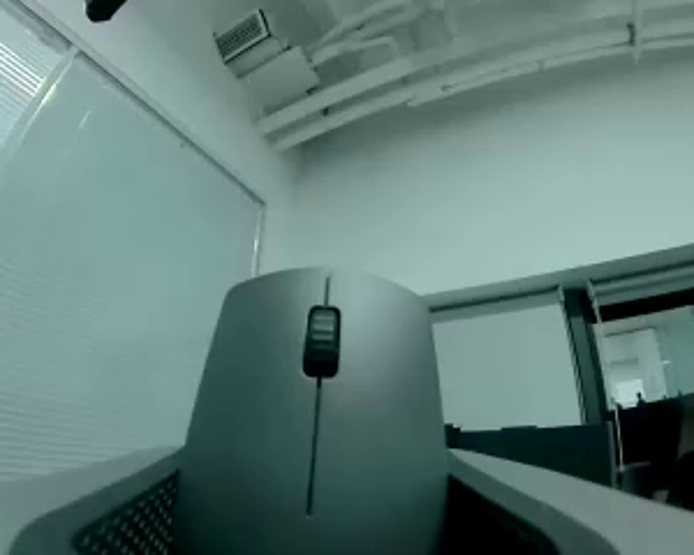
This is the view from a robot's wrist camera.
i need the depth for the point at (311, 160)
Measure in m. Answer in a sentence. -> Measured from the camera, the point at (311, 160) is 2.212 m away.
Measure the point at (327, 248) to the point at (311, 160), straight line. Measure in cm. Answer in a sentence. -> The point at (311, 160) lies at a distance from the point at (327, 248) of about 71.2 cm.
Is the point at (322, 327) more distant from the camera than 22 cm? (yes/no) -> no
